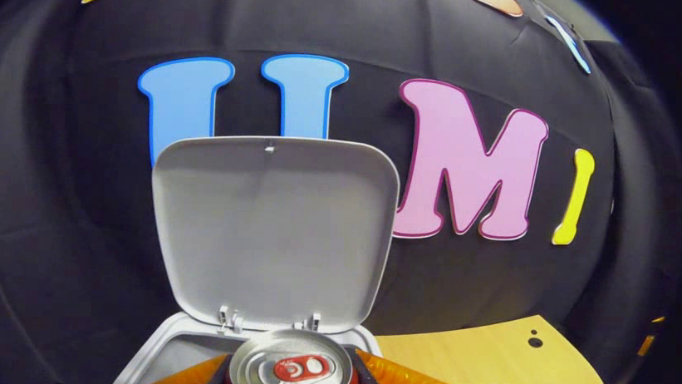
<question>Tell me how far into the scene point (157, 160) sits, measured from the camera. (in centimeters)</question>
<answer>Around 17 cm.</answer>
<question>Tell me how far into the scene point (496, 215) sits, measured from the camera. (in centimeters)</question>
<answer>Around 48 cm.</answer>
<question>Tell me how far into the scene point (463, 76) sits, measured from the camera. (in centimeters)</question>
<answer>Around 40 cm.</answer>
